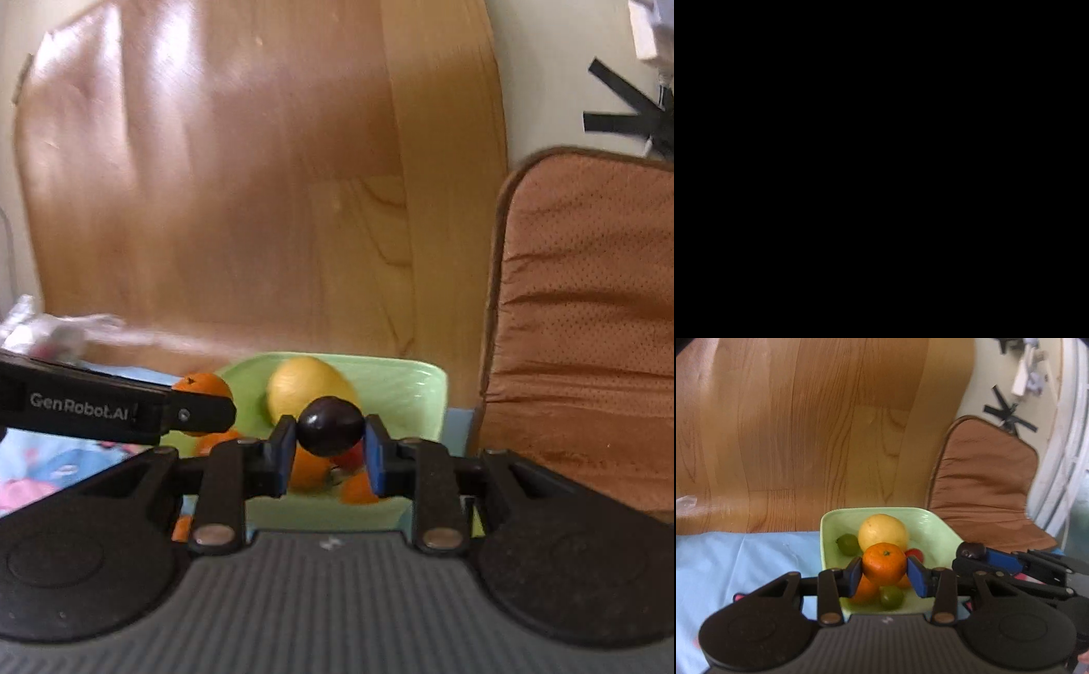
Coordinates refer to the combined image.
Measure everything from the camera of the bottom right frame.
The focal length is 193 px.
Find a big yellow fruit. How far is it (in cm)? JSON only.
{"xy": [883, 532], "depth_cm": 22.4}
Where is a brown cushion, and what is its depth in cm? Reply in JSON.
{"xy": [983, 483], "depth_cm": 38.7}
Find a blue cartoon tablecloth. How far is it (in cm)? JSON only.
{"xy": [740, 560], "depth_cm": 20.4}
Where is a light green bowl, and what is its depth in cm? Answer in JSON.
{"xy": [937, 529], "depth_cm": 28.4}
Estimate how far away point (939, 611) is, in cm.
6.2
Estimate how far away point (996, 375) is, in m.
0.267
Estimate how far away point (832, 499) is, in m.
0.332
